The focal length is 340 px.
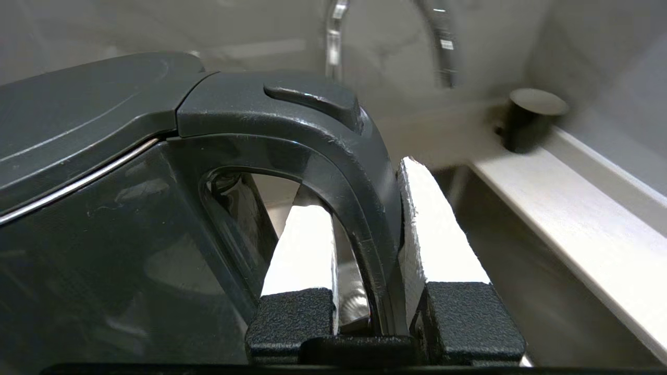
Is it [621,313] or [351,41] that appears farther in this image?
[351,41]

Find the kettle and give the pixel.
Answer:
[103, 208]

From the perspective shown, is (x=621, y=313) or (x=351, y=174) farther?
(x=621, y=313)

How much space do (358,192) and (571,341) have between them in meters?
0.57

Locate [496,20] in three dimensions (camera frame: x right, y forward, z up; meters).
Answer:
(0.282, 0.580, 0.300)

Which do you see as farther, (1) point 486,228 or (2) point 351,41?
(1) point 486,228

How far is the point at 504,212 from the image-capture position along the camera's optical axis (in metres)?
0.57

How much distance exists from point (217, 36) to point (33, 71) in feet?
0.73

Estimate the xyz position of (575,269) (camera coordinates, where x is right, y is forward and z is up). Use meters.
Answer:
(0.336, 0.464, -0.106)

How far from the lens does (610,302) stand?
0.43 meters

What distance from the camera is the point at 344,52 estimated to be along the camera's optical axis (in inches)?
20.82

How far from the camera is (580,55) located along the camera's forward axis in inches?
22.27

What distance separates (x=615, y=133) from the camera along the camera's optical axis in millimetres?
542

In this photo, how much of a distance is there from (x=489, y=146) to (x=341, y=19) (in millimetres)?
397

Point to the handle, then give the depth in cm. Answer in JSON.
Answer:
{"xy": [338, 177], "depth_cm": 9.0}

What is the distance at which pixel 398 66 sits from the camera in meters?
0.58

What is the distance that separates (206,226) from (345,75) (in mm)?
492

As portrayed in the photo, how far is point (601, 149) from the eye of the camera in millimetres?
569

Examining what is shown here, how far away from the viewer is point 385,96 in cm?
61.3
